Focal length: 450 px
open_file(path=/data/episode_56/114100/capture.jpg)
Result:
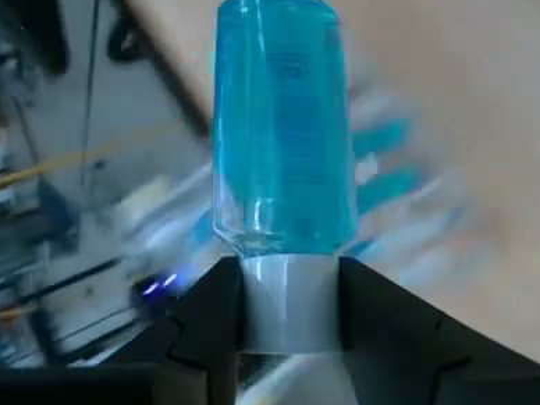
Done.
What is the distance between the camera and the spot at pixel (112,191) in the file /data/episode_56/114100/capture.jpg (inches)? 139.1 inches
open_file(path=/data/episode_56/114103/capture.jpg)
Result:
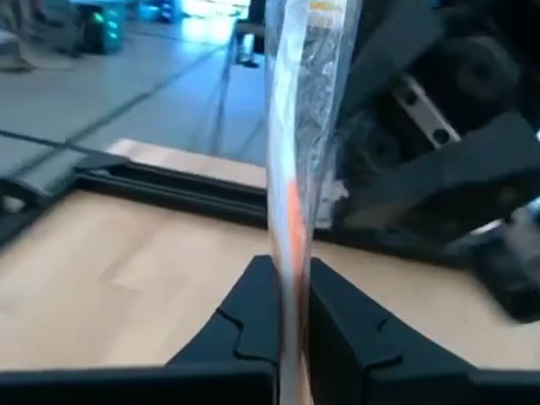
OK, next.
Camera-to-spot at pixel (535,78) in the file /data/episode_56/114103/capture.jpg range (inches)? 6.7 inches
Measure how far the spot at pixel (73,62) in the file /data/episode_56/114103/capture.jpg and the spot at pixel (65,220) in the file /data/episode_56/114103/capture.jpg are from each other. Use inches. 162.0 inches
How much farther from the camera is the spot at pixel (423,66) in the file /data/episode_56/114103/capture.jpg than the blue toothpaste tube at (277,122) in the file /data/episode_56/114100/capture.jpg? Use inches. 2.5 inches
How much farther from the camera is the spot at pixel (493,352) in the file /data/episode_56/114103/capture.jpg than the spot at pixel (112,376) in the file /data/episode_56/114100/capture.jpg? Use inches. 15.6 inches
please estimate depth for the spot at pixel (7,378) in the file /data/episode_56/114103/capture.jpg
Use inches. 1.4 inches
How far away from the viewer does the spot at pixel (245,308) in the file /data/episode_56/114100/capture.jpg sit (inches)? 3.7 inches
